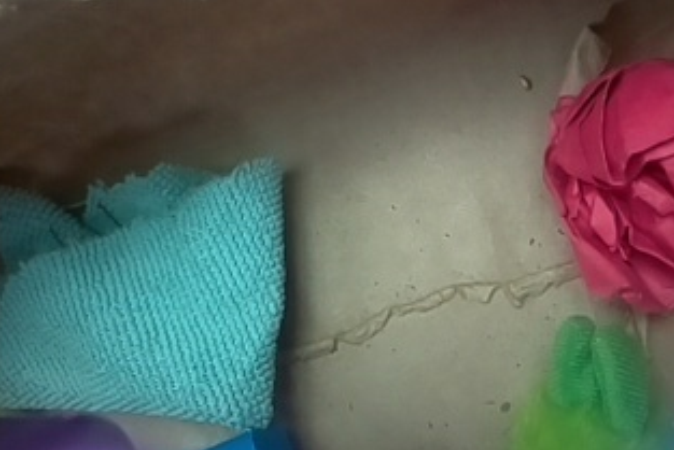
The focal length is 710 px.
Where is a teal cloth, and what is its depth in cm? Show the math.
Location: (138, 306)
Opposite edges: (2, 273), (283, 297)
Span in pixels = √((283 - 2)² + (297 - 273)²) = 282 px
Actual span ≈ 7.5 cm
Depth = focal length × actual span / span in pixels = 710 × 7.5 / 282 = 18.9 cm
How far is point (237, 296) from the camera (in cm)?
17.7
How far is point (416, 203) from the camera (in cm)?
20.4
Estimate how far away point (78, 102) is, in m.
0.19
